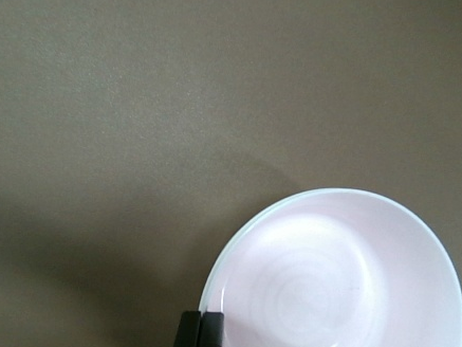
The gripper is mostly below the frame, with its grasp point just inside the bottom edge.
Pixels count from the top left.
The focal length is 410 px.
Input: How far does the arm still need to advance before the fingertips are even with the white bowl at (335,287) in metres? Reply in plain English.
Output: About 0.028 m along the axis.
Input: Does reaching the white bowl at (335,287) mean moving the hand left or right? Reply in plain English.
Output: I'm going with right.
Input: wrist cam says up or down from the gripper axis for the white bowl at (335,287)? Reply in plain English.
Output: That's a move up.
